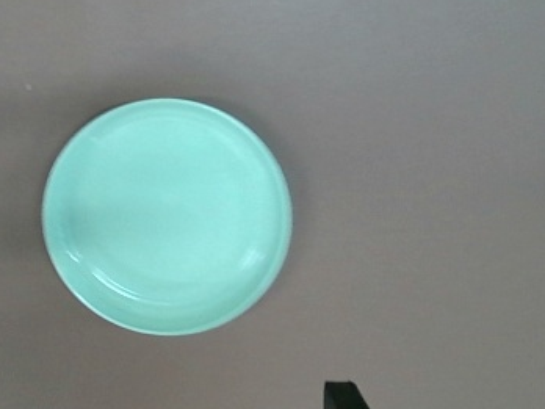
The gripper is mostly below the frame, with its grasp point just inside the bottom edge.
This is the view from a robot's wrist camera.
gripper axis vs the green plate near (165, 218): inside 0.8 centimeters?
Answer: No
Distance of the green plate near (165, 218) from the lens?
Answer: Around 51.0 centimeters
